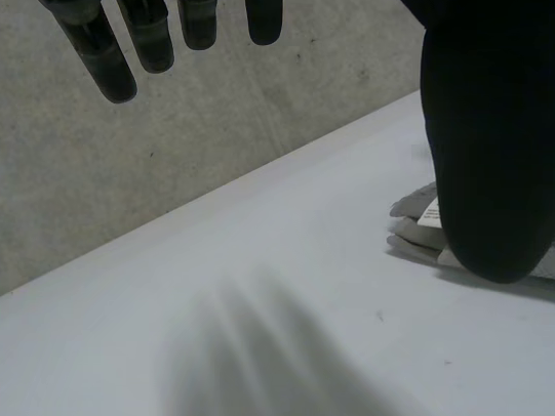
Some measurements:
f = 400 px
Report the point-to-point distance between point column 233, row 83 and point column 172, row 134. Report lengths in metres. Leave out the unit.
0.135

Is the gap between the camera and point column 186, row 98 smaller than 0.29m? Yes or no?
no

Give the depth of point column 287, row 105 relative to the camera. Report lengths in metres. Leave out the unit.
0.721

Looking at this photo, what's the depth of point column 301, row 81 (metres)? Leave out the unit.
0.721

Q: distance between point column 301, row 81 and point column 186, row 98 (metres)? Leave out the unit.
0.209

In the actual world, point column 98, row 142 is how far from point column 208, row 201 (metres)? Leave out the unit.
0.193

